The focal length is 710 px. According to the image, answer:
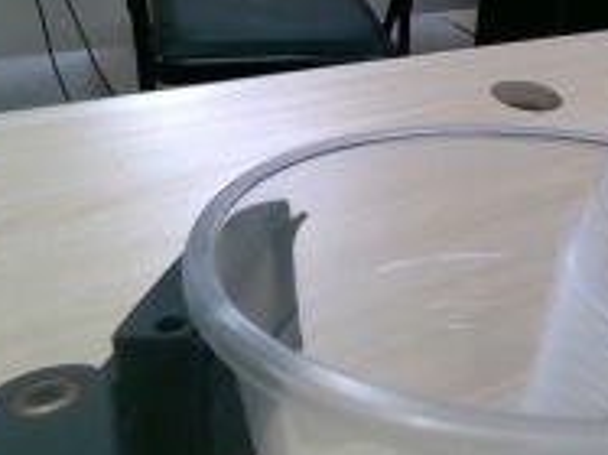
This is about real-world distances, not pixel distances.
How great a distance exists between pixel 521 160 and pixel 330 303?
5.0cm

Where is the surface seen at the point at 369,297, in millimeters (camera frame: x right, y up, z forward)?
(13, -14, 139)

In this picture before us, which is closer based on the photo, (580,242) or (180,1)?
(580,242)

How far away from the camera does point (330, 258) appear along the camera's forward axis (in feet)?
0.419

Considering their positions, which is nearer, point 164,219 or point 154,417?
point 154,417

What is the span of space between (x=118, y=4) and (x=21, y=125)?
1.107m

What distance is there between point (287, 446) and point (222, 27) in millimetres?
1144

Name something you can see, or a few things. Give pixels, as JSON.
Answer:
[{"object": "single clear cup", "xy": [528, 352]}]

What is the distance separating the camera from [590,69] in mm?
502

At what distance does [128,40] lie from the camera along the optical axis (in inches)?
57.92

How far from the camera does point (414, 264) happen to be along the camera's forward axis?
14.4cm

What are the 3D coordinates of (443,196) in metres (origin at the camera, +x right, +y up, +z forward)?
(0.029, 0.006, 0.141)

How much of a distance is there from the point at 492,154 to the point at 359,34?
107.5cm

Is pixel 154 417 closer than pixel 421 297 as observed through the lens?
Yes

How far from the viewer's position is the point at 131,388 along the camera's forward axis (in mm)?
79

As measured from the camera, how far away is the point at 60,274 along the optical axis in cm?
30.7

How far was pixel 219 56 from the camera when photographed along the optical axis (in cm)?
109.4

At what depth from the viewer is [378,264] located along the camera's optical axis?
0.138m
